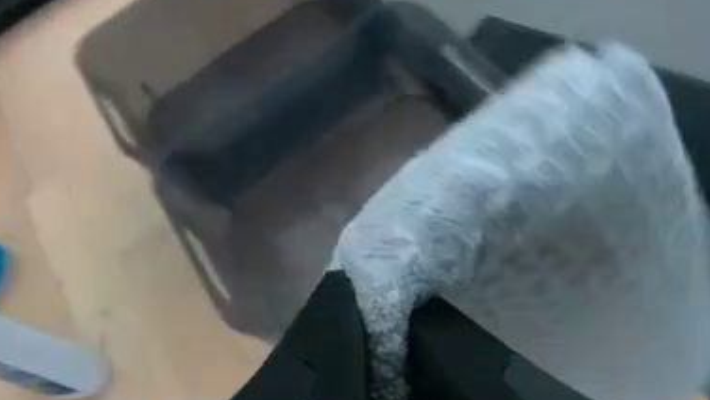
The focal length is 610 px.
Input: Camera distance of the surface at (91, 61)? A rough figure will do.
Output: around 0.42 m
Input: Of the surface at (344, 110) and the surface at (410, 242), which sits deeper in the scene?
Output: the surface at (344, 110)
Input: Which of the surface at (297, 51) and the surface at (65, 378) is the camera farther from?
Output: the surface at (297, 51)
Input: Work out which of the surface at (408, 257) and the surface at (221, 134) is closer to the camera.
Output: the surface at (408, 257)
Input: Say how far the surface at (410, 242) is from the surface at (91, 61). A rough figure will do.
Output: around 0.39 m
